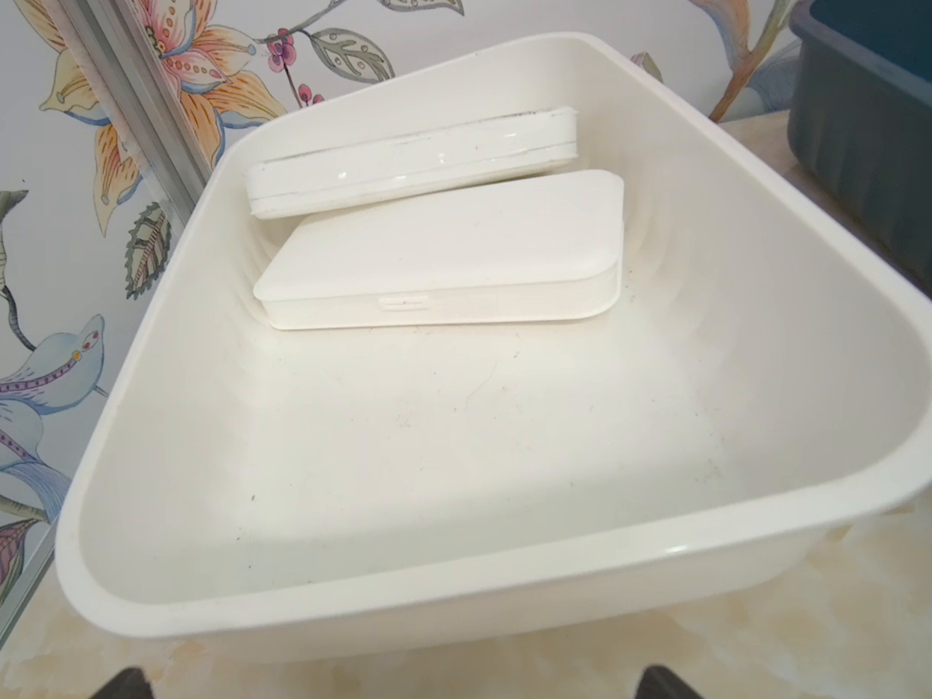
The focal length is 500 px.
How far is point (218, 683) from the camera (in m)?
0.18
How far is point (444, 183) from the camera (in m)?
0.29
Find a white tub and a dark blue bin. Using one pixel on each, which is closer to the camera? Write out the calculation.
White tub: pixel (385, 488), depth ≈ 21.4 cm
Dark blue bin: pixel (922, 53), depth ≈ 27.3 cm
Compare the depths: 21.4 < 27.3
Closer to the camera: white tub
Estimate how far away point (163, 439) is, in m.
0.20
